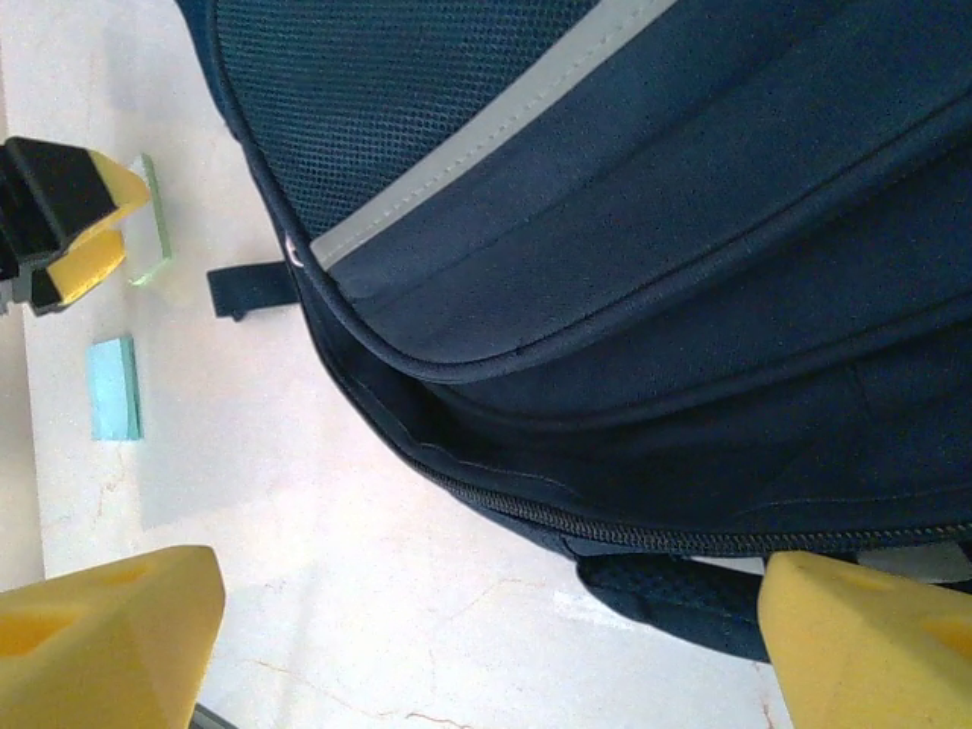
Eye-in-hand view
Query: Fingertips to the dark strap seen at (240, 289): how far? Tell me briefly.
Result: Close to 10.5 in.
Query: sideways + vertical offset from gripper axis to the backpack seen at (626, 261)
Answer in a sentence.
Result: Move 1.2 in right and 1.3 in up.
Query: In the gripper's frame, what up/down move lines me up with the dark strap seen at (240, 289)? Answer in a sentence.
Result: It's 1.3 in down in the gripper's frame.
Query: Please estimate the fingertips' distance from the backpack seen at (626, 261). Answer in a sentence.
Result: Distance is 2.9 in.
